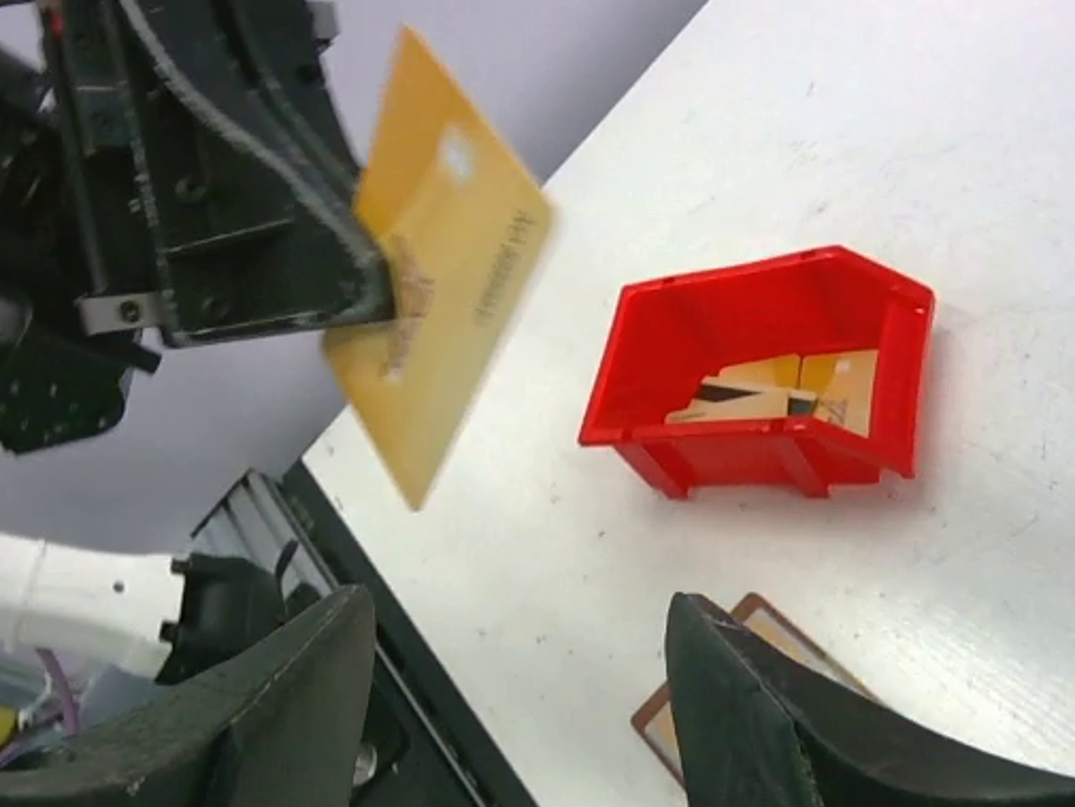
1. I need to know which is nearer the camera, the gold card at pixel (450, 207) or the red plastic bin at pixel (824, 299). Use a full sentence.
Between the gold card at pixel (450, 207) and the red plastic bin at pixel (824, 299), the one that comes first in depth is the gold card.
2. How wide must the gripper open to fit around the red plastic bin at pixel (824, 299)? Use a full sentence.
The red plastic bin at pixel (824, 299) measures 5.0 inches across.
3. Before I go further, how long is the red plastic bin at pixel (824, 299)? Use a full sentence.
The longest side of the red plastic bin at pixel (824, 299) is approximately 7.1 inches.
